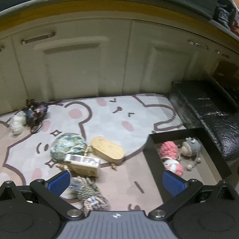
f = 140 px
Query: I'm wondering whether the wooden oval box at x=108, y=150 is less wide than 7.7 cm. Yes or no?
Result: yes
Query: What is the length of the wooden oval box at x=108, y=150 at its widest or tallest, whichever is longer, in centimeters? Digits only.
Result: 9.4
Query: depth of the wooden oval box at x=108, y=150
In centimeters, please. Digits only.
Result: 35.2
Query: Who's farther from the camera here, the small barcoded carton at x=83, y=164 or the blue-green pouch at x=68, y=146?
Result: blue-green pouch
